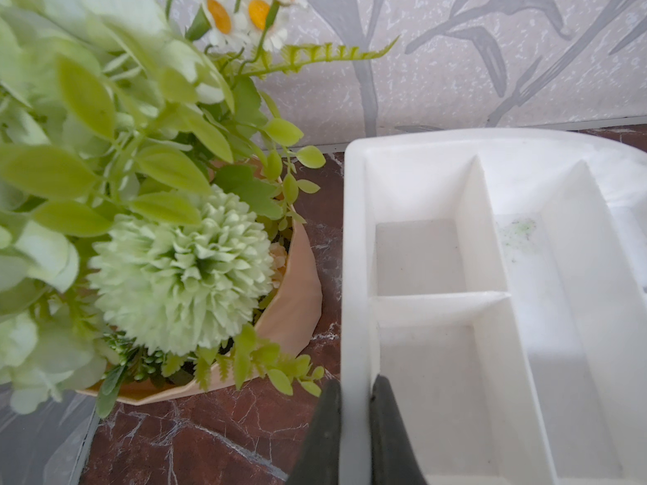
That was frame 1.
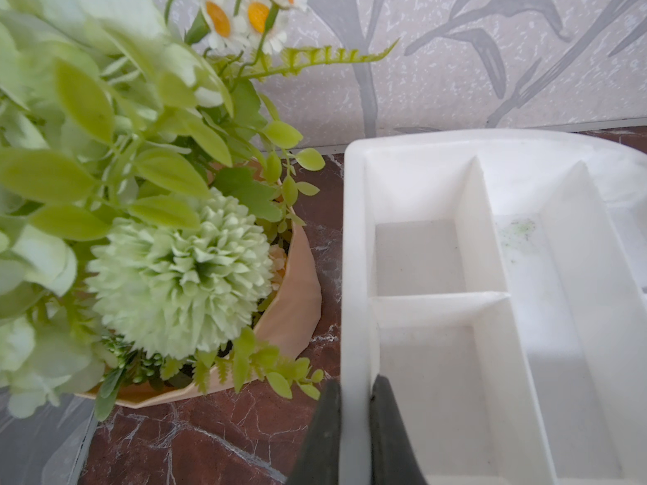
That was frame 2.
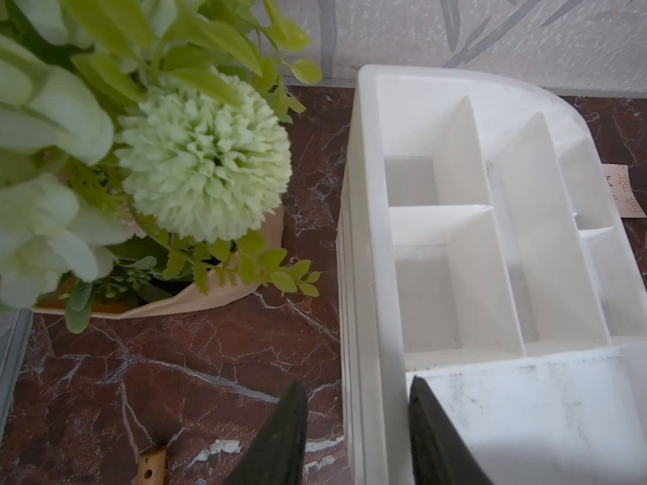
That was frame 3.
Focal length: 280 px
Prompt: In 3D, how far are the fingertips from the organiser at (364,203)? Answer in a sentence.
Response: The fingertips are 69 millimetres from the organiser at (364,203).

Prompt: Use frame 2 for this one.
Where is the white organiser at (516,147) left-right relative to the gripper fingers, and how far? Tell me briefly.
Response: Should be 74 millimetres to the right.

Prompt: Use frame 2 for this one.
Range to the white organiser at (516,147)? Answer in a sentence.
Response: The camera is 129 millimetres from the white organiser at (516,147).

